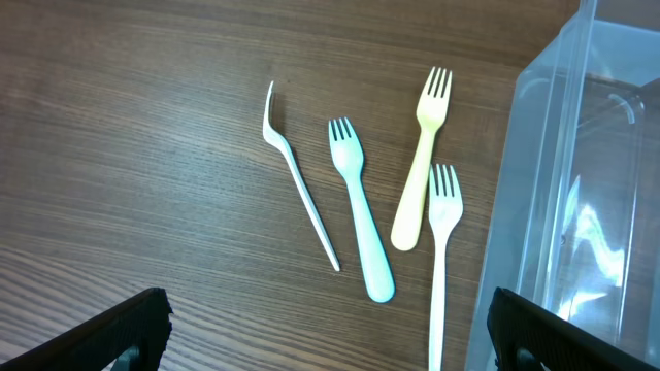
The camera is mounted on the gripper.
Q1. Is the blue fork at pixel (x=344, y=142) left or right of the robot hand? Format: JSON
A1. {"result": "right"}

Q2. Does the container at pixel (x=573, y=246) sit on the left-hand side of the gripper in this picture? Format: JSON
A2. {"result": false}

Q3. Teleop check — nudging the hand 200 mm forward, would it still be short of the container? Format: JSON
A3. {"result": false}

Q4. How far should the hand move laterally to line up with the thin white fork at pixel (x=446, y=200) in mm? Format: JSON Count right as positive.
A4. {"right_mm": 93}

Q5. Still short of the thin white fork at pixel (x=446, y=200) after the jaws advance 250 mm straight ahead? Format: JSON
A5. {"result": false}

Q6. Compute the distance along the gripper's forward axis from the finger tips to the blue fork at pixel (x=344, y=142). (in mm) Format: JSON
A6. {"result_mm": 196}

